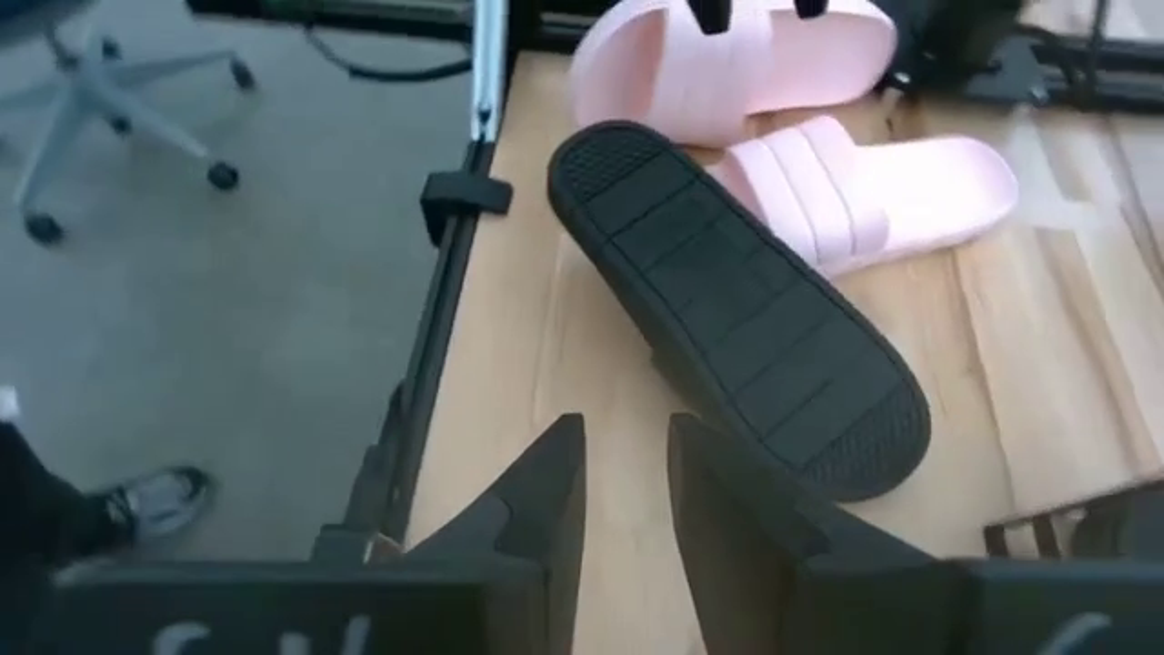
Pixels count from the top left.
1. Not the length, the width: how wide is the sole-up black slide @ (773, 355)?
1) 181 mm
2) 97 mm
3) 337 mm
2) 97 mm
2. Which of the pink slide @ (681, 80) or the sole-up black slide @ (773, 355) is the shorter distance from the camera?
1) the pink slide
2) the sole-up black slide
2) the sole-up black slide
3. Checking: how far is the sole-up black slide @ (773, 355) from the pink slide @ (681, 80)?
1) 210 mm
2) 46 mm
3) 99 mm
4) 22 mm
1) 210 mm
